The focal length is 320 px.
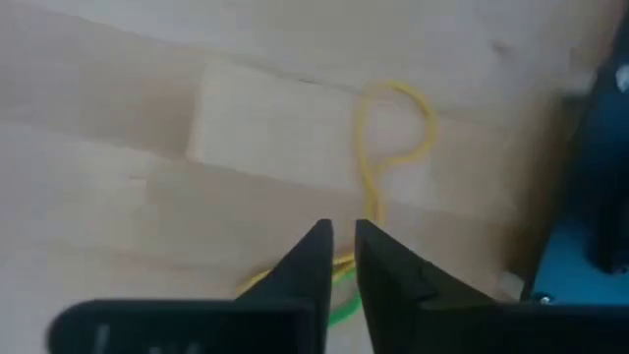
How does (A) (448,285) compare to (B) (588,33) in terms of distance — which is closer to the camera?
(A) (448,285)

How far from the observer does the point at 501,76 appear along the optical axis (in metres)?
0.15

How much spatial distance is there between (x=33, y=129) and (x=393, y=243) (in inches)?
5.82

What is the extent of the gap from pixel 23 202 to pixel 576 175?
243 mm

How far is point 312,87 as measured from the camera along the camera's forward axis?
14.1cm

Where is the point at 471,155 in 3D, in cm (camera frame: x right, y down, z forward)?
(7.8, -1.0, 15.6)

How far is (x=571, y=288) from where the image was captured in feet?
0.49

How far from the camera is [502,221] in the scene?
16.5 centimetres

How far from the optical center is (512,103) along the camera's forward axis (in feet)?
0.51

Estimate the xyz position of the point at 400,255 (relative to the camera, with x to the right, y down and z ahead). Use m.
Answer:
(0.020, 0.018, 0.073)

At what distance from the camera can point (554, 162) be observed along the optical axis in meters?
0.16

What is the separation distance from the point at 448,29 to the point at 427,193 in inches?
3.02

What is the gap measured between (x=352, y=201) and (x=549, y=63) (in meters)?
0.12

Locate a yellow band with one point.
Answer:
(394,138)

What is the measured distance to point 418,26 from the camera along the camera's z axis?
142 mm

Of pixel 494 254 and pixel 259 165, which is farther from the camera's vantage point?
pixel 494 254

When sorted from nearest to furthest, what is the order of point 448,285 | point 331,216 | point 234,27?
point 448,285 < point 234,27 < point 331,216

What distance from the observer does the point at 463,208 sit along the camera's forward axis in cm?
16.1
